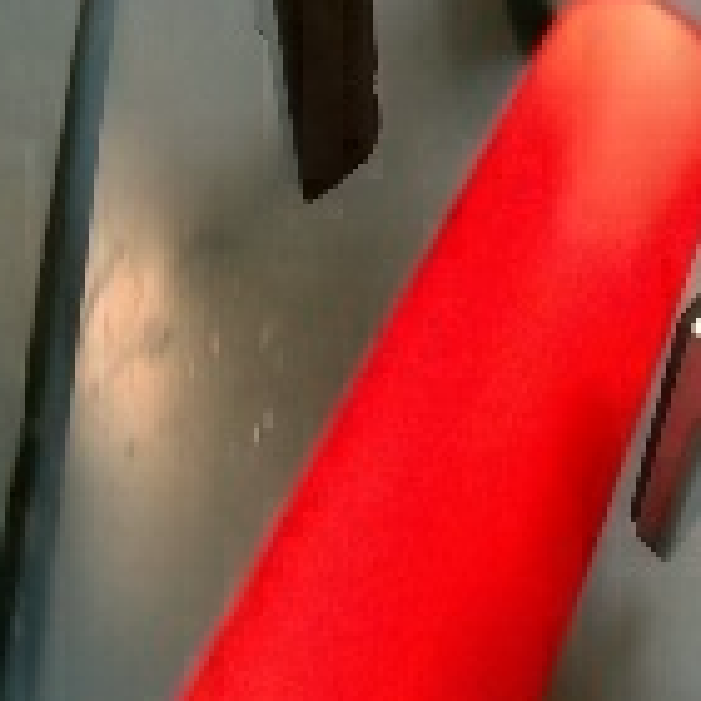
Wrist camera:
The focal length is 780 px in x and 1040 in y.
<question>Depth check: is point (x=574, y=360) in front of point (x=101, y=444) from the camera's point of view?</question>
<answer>yes</answer>
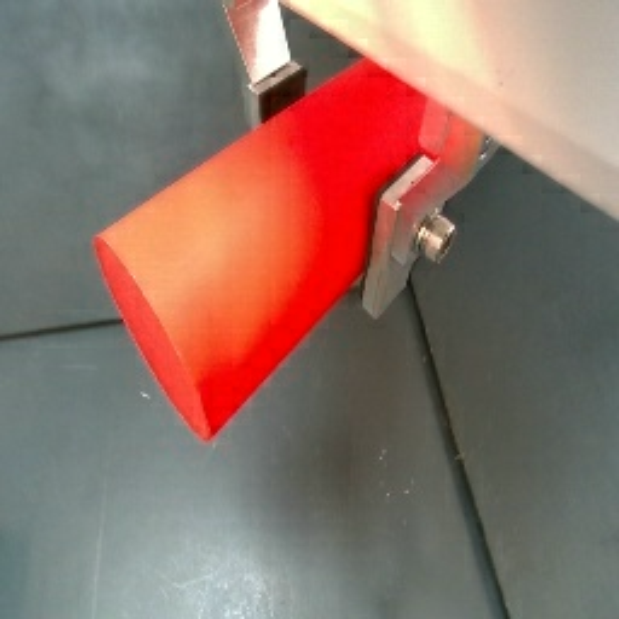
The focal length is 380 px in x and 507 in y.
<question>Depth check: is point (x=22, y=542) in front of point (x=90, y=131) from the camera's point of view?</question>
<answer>yes</answer>
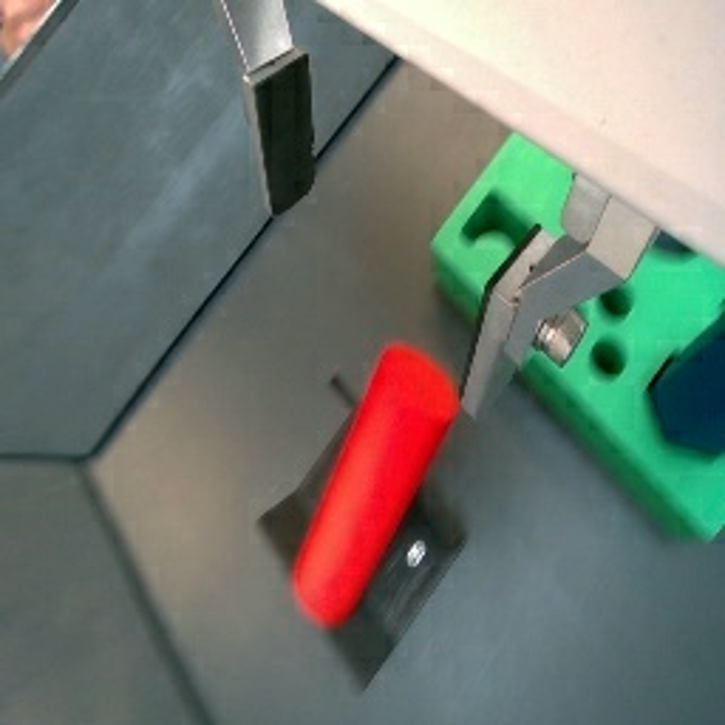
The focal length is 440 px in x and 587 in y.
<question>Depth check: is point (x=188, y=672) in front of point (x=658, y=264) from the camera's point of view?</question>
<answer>no</answer>
